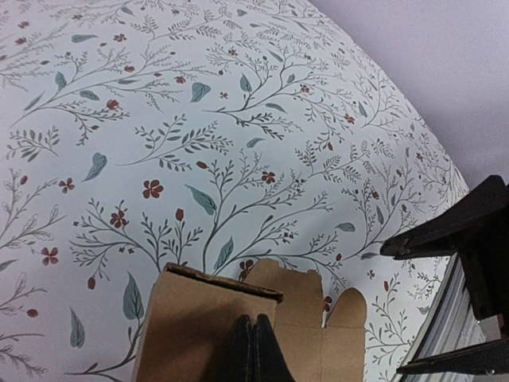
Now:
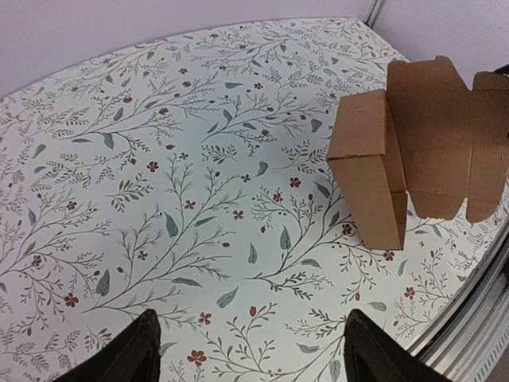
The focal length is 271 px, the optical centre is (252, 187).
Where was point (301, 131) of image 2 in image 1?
[173, 101]
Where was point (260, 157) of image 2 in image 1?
[96, 145]
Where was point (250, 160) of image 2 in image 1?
[78, 152]
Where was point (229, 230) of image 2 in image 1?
[36, 285]
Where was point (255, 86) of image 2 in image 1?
[116, 38]
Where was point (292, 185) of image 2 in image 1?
[147, 195]
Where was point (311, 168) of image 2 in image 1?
[184, 161]
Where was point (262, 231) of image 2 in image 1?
[91, 286]
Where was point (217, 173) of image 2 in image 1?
[23, 179]
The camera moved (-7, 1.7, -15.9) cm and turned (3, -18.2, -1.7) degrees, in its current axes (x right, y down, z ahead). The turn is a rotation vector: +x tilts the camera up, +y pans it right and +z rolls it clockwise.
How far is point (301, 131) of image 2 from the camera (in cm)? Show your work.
In image 1: (173, 101)
Lens distortion: too large to triangulate
Depth: about 42.1 cm
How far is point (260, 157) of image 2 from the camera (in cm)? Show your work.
In image 1: (96, 145)
Lens distortion: too large to triangulate
Depth: about 38.6 cm
